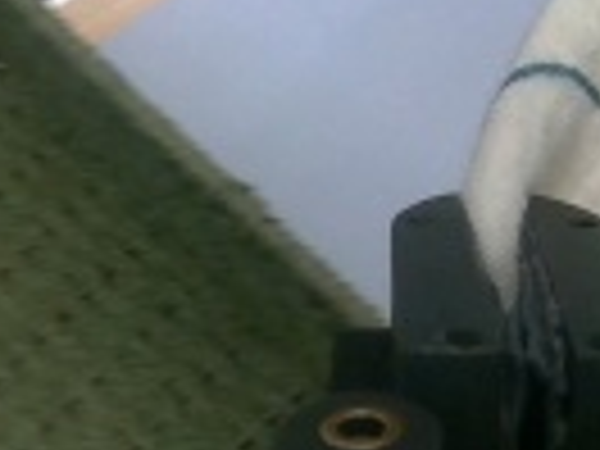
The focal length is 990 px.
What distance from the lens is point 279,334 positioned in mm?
295

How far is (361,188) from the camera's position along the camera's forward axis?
332 millimetres

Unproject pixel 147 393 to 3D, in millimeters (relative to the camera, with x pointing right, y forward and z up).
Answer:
(-46, 311, -52)

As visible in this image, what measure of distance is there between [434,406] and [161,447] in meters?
0.229

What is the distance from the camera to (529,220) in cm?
11.9

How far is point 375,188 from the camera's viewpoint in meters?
0.331

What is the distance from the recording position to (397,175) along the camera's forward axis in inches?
13.05

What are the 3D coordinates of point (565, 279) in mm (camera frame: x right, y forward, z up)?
(26, 96, -5)

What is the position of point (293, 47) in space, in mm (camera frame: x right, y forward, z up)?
(-1, 363, 63)

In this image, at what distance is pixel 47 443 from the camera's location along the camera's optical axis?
1.021 ft

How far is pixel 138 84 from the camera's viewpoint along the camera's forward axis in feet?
1.211

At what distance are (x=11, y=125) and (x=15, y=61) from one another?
0.107ft

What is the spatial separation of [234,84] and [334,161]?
5.0cm

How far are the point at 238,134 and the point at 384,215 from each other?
6.1 centimetres

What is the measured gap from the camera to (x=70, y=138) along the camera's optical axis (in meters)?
0.360

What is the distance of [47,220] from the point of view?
0.347 metres
